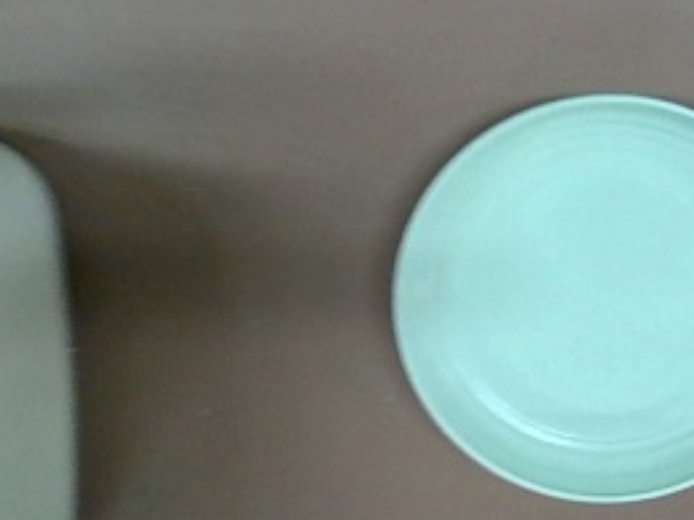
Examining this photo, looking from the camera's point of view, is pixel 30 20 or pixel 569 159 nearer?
pixel 569 159

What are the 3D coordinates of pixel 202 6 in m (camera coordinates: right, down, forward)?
(-0.066, -0.118, 0.494)

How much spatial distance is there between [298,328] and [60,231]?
12.4 centimetres

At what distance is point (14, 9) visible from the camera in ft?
1.675

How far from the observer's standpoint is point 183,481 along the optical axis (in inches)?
22.15

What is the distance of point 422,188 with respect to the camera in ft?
1.640

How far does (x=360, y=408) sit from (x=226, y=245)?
4.14 inches

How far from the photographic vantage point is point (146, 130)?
0.516 metres

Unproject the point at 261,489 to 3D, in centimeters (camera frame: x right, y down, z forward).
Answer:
(-4.1, 11.6, 55.7)

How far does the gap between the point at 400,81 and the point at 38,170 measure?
180 millimetres

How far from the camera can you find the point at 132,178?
52.3 centimetres

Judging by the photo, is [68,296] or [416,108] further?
[68,296]

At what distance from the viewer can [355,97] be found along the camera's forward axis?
494 mm

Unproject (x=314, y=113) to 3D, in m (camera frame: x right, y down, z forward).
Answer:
(-0.014, -0.070, 0.499)

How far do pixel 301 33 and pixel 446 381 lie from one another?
0.588 ft

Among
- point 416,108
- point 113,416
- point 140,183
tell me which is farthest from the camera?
point 113,416

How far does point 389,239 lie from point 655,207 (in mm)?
129

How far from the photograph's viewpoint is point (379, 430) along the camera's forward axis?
537mm

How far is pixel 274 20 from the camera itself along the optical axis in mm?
490

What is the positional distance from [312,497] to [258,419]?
0.049 meters

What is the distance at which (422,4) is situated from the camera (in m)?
0.476

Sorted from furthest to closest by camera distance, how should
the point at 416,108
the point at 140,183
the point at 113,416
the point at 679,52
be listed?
the point at 113,416 > the point at 140,183 > the point at 416,108 > the point at 679,52

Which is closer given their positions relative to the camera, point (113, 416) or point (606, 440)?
point (606, 440)
